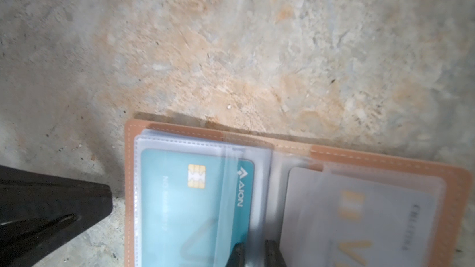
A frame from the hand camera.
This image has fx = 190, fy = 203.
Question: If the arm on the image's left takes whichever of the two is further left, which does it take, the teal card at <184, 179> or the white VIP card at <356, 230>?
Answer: the teal card

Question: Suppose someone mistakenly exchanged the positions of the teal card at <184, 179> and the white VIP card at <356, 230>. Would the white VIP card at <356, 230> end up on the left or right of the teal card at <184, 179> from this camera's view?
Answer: left

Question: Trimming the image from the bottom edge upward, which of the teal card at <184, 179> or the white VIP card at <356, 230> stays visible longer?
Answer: the teal card

